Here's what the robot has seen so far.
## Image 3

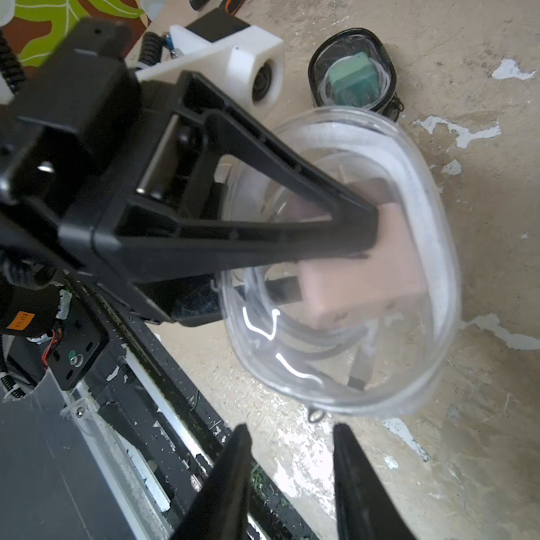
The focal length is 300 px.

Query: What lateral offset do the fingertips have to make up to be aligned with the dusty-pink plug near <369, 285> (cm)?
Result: Maybe 2.6cm right.
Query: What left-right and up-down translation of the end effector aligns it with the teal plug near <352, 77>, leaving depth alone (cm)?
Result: The offset is 5.7cm right and 11.1cm up.
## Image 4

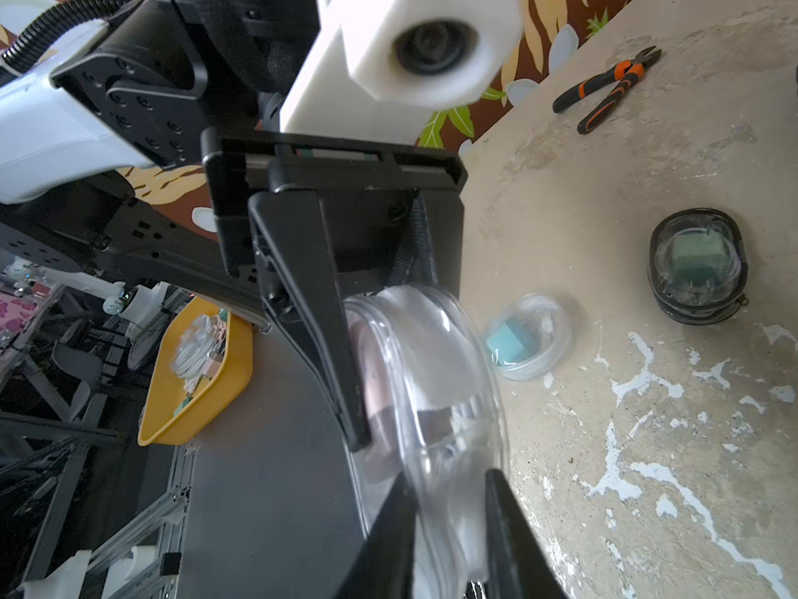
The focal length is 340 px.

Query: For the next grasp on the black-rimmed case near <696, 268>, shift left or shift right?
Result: right
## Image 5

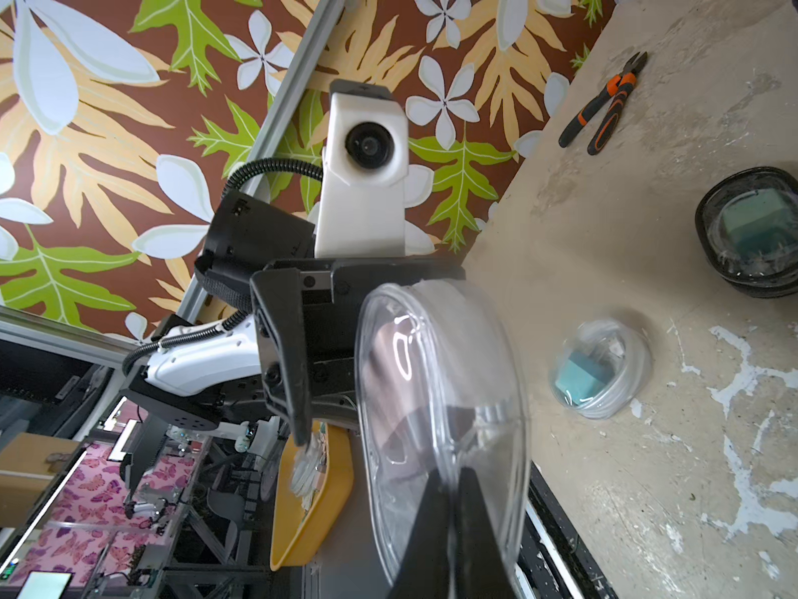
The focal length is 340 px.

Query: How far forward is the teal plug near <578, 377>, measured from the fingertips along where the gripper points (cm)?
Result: The teal plug near <578, 377>: 22.4cm.
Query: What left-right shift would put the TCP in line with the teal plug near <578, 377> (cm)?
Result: That's 13.7cm right.
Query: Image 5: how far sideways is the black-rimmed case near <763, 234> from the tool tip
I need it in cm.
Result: 25.7cm right or so.
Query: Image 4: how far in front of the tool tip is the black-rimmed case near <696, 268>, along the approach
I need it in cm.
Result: Around 23.4cm forward.
